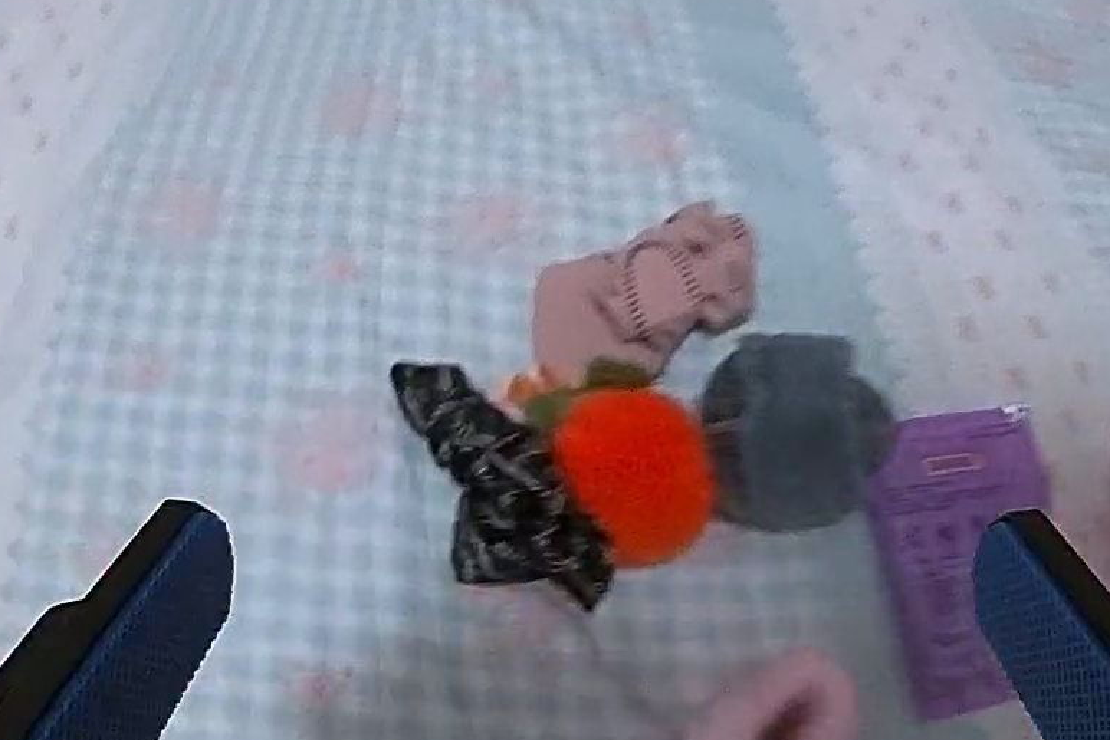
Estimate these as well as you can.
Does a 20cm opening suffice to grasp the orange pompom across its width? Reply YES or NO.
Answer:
YES
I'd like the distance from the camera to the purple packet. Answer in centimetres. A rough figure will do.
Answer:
The camera is separated from the purple packet by 43cm.
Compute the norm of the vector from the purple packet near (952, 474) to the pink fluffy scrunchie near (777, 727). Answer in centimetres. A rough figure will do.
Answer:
Between the purple packet near (952, 474) and the pink fluffy scrunchie near (777, 727), the distance is 17cm.
